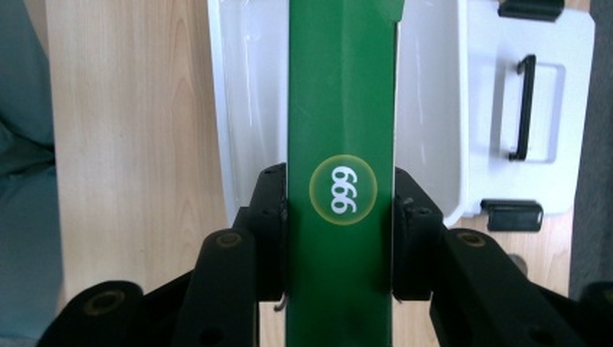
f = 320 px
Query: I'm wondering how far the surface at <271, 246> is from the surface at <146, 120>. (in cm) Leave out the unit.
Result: 29.6
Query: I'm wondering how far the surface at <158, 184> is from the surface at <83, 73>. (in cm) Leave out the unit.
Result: 13.1
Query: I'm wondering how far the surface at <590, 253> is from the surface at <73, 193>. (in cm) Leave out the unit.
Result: 140.2
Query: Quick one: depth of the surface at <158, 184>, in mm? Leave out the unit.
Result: 327
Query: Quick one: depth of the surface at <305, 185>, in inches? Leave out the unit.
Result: 3.2
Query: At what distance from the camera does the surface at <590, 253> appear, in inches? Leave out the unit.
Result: 40.7
